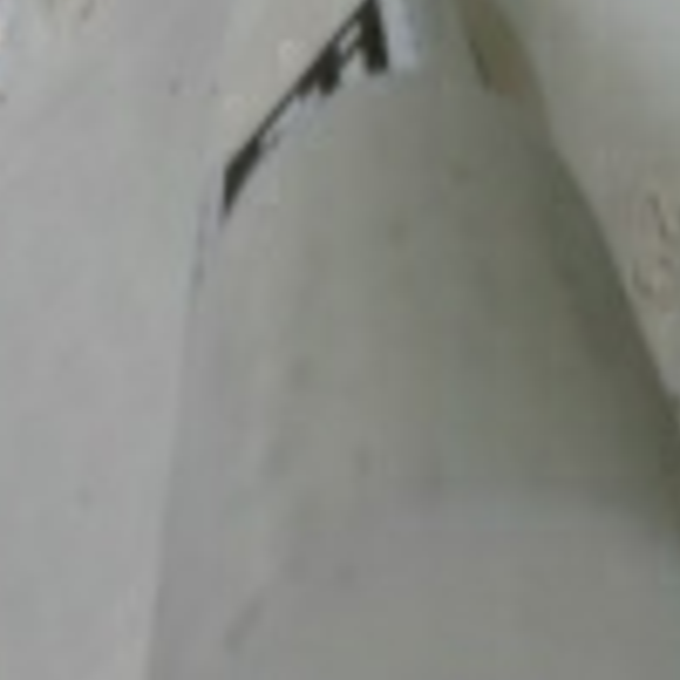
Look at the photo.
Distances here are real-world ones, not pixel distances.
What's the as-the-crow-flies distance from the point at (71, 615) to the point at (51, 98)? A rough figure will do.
Estimated: 48 millimetres.
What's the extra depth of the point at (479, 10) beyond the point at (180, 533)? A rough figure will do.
The point at (479, 10) is 39 millimetres farther back.
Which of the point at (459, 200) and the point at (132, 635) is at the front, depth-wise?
It's the point at (459, 200).
